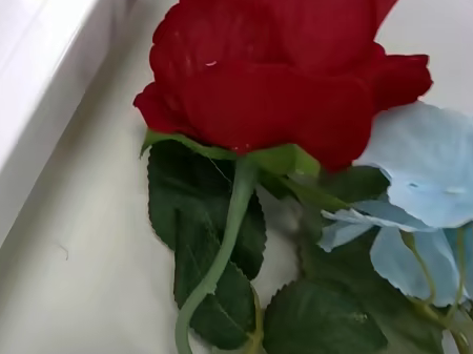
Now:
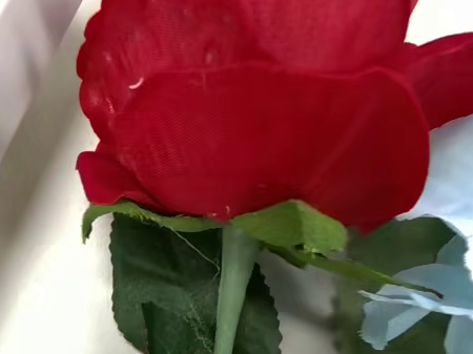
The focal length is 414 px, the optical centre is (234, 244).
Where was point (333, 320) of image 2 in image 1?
[298, 234]
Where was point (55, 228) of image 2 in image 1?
[109, 144]
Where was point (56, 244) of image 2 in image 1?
[109, 156]
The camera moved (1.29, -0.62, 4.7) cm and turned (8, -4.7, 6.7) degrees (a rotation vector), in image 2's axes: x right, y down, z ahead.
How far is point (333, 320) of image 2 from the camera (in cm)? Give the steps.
Same point in image 1: (298, 234)
Lens distortion: small
Without the rotation = (298, 234) rotated by (-8, 4.7, -6.7) degrees = (335, 283)
Disparity in y = 283 − 320 = -37 px
Pixels from centre = 283 − 244 = 39 px
Depth = (focal length × move down − pixels from centre × move ahead) / disparity = (414 × (-0.62) − 39 × 4.7) / (-37) = (-256.68 − 183.3) / (-37) = -439.98 / (-37) = 11.9 cm
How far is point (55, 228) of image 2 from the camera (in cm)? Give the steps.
Same point in image 1: (109, 144)
Lens distortion: small
Without the rotation = (109, 144) rotated by (-8, 4.7, -6.7) degrees = (140, 217)
Disparity in x = 140 − 55 = 85 px
Pixels from centre = 140 − 234 = -94 px
Depth = (focal length × move right − pixels from centre × move ahead) / disparity = (414 × 1.29 − (-94) × 4.7) / 85 = (534.06 − (-441.8)) / 85 = 975.86 / 85 = 11.5 cm
